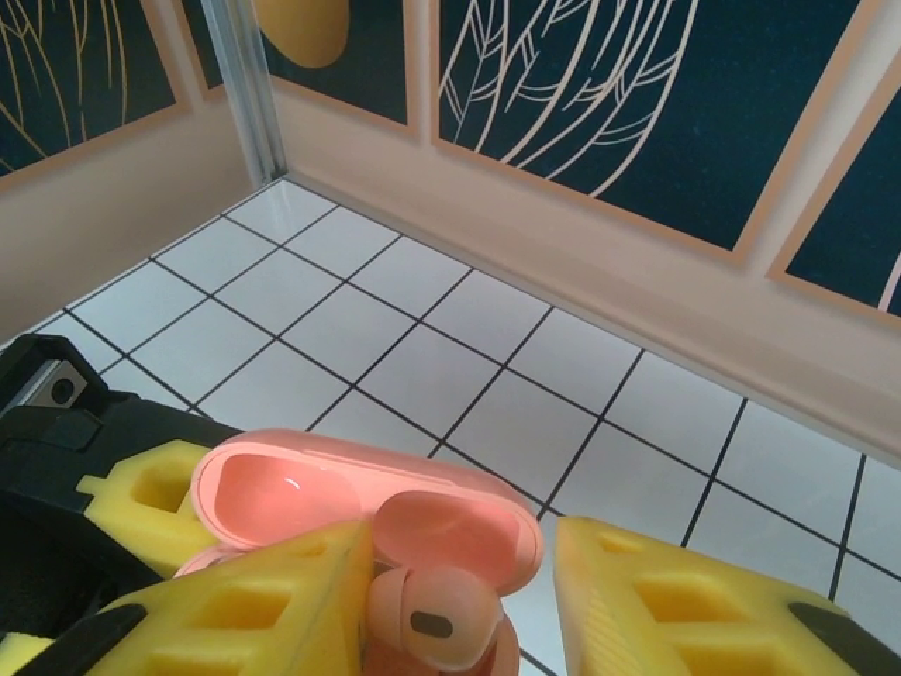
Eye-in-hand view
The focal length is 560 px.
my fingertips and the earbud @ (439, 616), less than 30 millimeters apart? Yes
